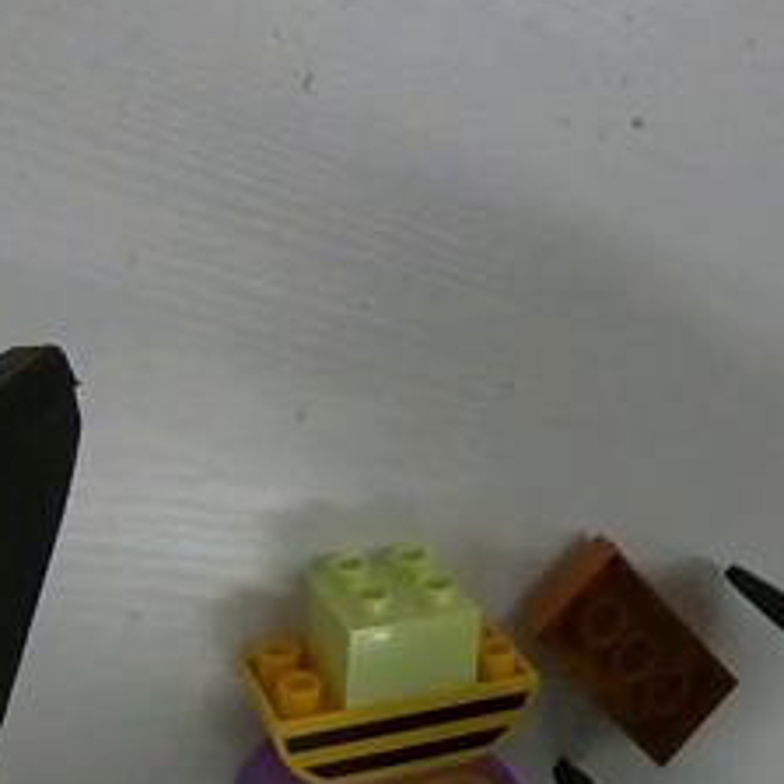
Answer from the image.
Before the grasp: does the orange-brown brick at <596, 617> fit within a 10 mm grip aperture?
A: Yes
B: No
B: No

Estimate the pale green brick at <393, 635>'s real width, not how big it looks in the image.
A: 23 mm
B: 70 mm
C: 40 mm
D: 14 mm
C: 40 mm

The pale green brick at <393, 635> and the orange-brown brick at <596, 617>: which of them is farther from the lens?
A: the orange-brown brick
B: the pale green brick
A: the orange-brown brick

